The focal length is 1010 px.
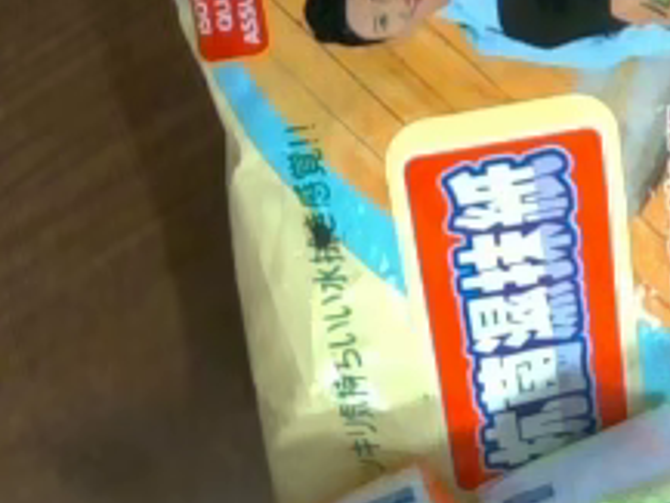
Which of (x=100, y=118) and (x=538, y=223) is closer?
(x=538, y=223)

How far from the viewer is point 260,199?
0.219 metres

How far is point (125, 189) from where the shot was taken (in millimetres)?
249

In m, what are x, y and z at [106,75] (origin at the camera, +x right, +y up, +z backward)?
(-0.054, 0.042, -0.241)

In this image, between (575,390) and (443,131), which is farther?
(575,390)

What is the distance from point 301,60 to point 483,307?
6.8 cm

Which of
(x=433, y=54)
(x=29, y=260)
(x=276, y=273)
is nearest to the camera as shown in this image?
(x=433, y=54)

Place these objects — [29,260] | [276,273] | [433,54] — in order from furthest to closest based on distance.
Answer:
[29,260]
[276,273]
[433,54]

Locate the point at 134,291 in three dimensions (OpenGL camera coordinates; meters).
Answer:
(-0.049, -0.009, -0.256)

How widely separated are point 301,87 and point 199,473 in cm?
11.3

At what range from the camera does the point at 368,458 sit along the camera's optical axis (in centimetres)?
24.3

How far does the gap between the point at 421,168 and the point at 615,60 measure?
0.152ft

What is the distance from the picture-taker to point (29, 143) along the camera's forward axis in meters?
0.246

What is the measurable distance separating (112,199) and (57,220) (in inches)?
0.57

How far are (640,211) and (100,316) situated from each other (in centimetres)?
13.4

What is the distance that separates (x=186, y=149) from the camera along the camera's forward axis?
24.6 centimetres

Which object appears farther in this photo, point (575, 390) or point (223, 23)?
point (575, 390)

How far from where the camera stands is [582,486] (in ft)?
0.730

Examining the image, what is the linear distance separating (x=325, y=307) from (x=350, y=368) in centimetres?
1.6

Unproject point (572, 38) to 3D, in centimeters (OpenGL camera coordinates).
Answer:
(4.9, 4.4, -20.1)

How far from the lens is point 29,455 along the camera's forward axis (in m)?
0.267

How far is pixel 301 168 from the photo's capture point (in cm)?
21.2

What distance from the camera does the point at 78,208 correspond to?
0.820 feet
